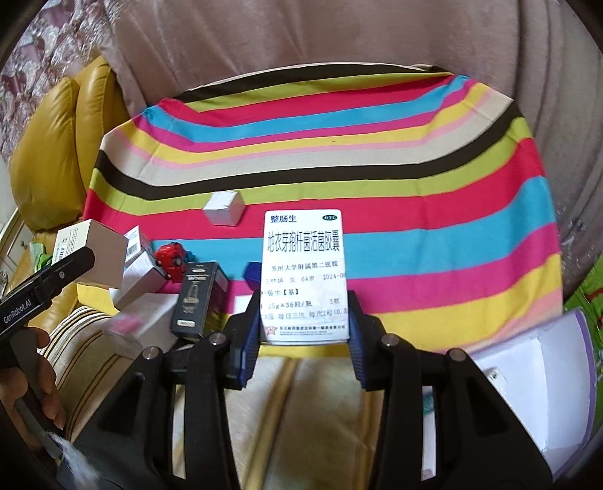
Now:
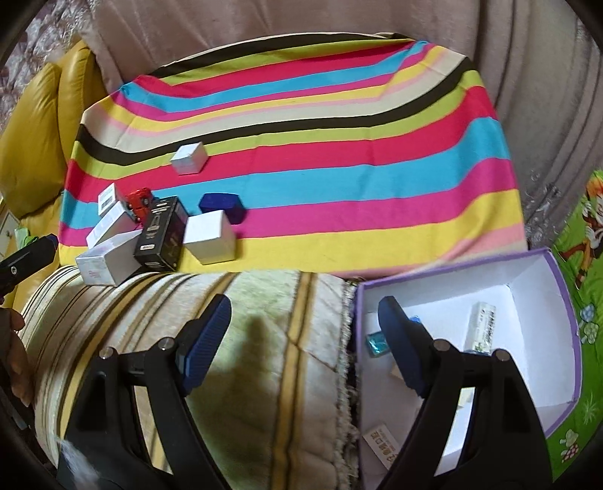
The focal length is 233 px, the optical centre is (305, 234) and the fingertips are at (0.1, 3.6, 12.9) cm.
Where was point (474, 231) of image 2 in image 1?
[522, 309]
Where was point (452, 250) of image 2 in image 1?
[502, 328]
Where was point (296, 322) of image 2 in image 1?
[365, 423]
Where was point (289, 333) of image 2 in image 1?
[359, 435]
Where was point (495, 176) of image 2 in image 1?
[545, 247]
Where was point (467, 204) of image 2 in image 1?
[518, 278]
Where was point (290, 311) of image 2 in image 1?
[359, 413]
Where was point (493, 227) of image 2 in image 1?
[538, 299]
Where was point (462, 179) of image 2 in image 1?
[514, 249]
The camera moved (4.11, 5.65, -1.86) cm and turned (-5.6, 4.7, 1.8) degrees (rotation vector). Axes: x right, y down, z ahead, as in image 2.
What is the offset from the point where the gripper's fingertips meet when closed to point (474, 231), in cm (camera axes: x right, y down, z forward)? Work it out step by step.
Match in image 1: (522, 309)
Lens distortion: too large to triangulate
Estimated depth ~ 18.8 cm
Right of the camera ~ 17.0 cm
Down from the camera ~ -0.3 cm
From the fingertips = (right, down, depth) - fingertips = (17.0, -0.3, 18.8) - (0.1, 3.6, 12.9) = (16.9, -3.9, 5.9) cm
Between the fingers? no
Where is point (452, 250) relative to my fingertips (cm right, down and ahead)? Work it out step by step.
Match in image 1: (502, 328)
Lens distortion: too large to triangulate
Estimated depth ~ 19.4 cm
Right of the camera ~ 14.4 cm
Down from the camera ~ 1.6 cm
From the fingertips = (right, down, depth) - fingertips = (14.4, 1.6, 19.4) - (0.1, 3.6, 12.9) = (14.3, -2.0, 6.5) cm
Between the fingers? no
